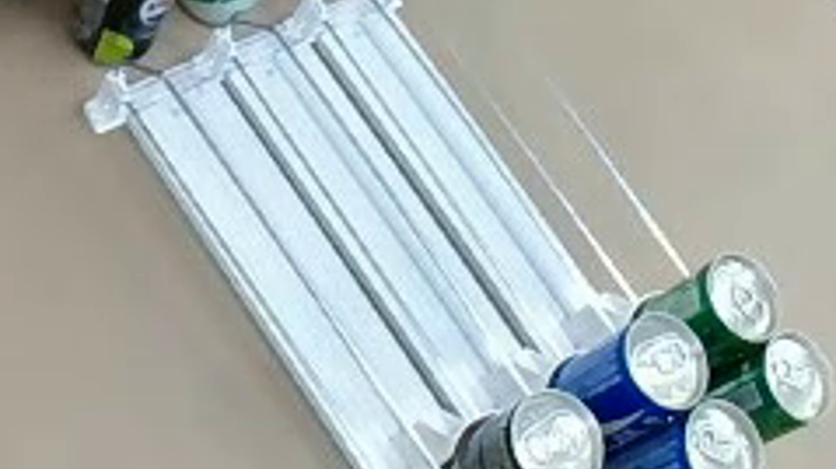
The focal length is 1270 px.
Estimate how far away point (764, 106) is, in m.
0.939
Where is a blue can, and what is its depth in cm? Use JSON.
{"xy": [638, 383], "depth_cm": 59.9}
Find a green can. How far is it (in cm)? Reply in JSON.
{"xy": [785, 386], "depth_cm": 63.1}
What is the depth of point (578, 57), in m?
0.880
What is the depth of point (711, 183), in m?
0.880
